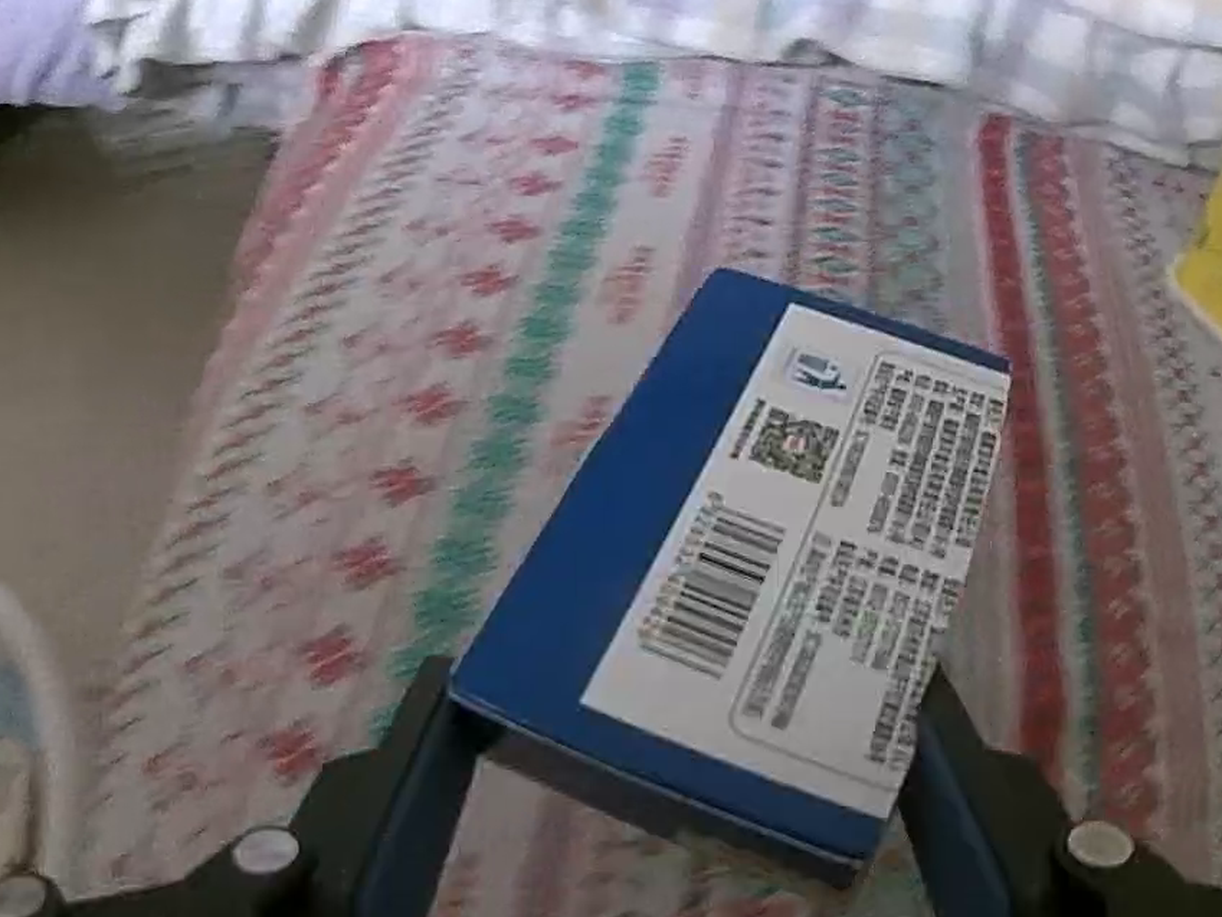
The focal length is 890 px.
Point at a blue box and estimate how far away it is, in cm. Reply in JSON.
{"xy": [710, 645], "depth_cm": 10.8}
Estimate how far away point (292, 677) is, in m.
0.206
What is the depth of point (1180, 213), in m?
0.354
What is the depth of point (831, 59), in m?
0.339
